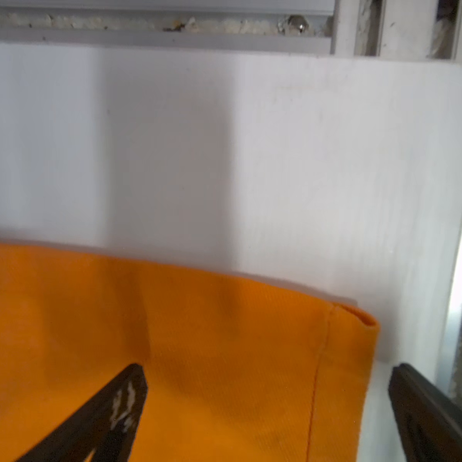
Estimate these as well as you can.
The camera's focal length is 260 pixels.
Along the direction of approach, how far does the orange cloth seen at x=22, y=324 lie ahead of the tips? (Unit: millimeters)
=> 22 millimeters more.
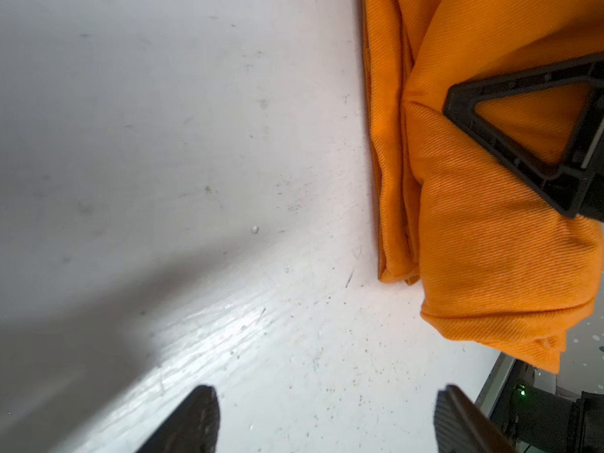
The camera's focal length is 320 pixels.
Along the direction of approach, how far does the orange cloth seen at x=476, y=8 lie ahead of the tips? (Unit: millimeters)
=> 97 millimeters more.
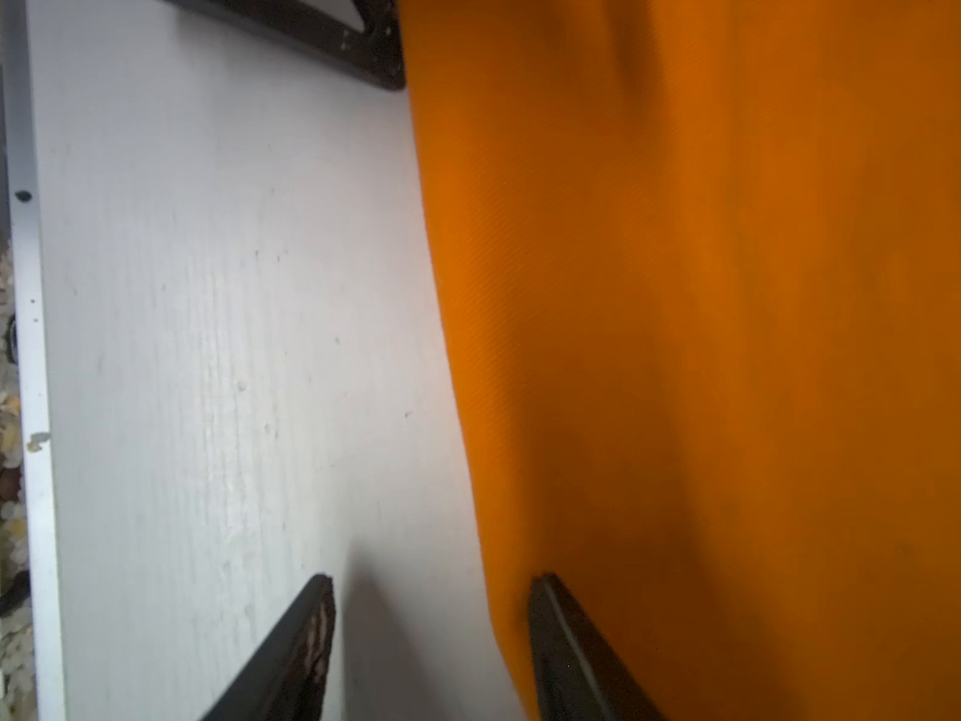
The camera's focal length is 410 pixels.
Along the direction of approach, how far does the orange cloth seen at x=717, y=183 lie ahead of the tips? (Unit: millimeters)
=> 59 millimeters more.
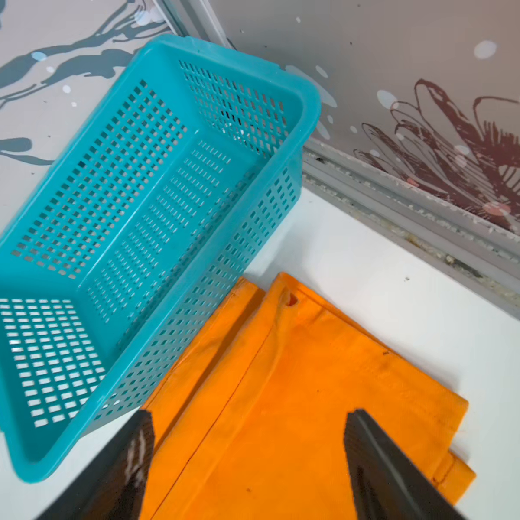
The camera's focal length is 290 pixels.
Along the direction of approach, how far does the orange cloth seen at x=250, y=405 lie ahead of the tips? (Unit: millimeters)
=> 118 millimeters more.
